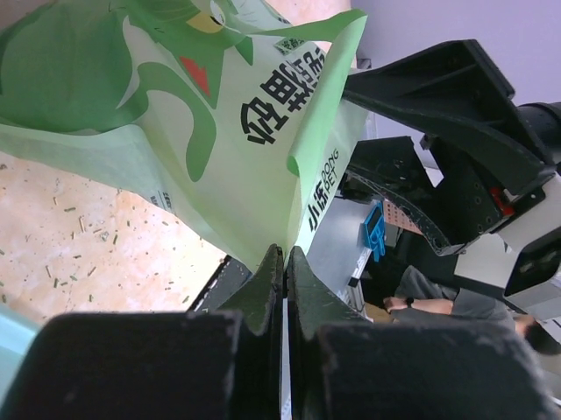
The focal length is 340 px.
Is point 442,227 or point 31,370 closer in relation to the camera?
point 31,370

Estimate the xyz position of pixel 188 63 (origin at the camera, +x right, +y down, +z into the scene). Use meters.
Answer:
(-0.051, -0.079, 0.182)

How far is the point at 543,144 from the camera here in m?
0.162

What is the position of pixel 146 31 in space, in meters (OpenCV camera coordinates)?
(-0.078, -0.101, 0.192)

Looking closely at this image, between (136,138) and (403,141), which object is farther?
(403,141)

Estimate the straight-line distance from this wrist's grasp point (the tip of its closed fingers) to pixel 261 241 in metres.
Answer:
0.022

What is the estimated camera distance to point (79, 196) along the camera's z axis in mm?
284

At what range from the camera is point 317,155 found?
0.510ft

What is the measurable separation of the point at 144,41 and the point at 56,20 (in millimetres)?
83

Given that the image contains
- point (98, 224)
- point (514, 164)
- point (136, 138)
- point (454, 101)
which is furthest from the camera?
point (98, 224)

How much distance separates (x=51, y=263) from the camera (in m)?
0.276

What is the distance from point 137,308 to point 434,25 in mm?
705

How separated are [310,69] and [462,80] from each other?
0.287ft

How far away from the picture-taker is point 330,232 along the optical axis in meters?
0.779

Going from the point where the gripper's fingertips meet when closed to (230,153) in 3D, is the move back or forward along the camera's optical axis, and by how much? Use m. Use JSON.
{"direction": "forward", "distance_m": 0.023}

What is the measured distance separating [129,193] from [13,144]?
107mm

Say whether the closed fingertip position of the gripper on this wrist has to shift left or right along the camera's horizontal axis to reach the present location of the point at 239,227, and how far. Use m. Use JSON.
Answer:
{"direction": "left", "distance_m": 0.024}

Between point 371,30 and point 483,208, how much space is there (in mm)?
627

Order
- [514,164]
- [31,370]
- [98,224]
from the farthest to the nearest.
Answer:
[98,224] > [514,164] > [31,370]

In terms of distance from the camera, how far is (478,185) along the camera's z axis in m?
0.217

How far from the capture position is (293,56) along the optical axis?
0.176 metres

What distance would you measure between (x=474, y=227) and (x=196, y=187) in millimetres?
180

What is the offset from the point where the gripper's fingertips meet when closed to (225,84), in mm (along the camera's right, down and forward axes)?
(-31, -84, 26)

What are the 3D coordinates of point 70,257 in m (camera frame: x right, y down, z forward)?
(-0.182, 0.040, 0.288)

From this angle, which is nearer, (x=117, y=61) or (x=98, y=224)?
(x=117, y=61)

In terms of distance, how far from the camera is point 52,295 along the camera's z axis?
0.282 meters

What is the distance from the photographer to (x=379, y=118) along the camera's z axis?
86.6 cm
